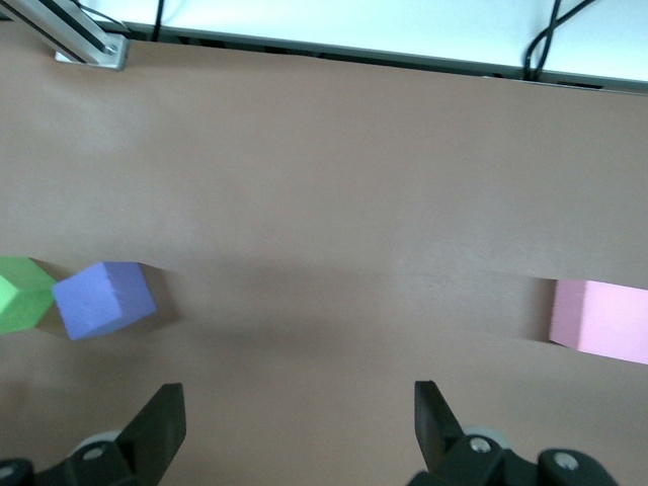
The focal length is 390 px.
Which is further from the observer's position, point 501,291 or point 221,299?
point 221,299

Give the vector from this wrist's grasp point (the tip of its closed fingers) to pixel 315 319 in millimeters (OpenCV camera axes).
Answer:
(-1, 18, 244)

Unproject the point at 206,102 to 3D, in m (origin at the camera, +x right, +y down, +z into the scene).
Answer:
(-0.136, -0.160, 0.440)

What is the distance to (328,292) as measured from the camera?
0.408 metres

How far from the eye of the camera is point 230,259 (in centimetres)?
42.3

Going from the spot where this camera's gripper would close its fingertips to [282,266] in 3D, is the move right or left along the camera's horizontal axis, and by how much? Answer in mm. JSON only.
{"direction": "left", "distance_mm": 35}

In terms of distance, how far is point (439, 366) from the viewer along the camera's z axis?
390 millimetres

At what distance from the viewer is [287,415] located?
1.322ft

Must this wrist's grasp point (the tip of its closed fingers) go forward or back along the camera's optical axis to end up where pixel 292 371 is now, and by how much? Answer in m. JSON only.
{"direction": "forward", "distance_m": 0.242}

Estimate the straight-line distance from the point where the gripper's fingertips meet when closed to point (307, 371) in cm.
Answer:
25.1

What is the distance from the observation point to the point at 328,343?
40.4cm

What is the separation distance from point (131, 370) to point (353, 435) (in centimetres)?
25.0

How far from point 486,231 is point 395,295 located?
11.2 cm

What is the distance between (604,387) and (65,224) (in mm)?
596

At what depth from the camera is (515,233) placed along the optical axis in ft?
1.286

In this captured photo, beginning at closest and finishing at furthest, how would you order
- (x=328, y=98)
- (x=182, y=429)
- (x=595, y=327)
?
(x=182, y=429) < (x=595, y=327) < (x=328, y=98)

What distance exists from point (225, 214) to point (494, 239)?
0.930ft

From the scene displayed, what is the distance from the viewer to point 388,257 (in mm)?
404

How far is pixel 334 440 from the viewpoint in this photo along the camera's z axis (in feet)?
1.298

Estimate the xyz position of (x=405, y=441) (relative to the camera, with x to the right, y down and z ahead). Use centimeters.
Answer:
(7.9, 19.7, 38.8)

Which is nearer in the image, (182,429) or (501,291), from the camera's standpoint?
(182,429)

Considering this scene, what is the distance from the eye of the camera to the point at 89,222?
0.446 meters

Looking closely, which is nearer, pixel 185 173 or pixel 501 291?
pixel 501 291

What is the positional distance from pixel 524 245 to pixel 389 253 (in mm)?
135

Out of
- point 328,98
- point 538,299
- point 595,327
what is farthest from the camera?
point 328,98

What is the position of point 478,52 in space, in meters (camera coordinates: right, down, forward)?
(0.160, -0.203, 0.410)

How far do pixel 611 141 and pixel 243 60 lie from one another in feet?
1.296
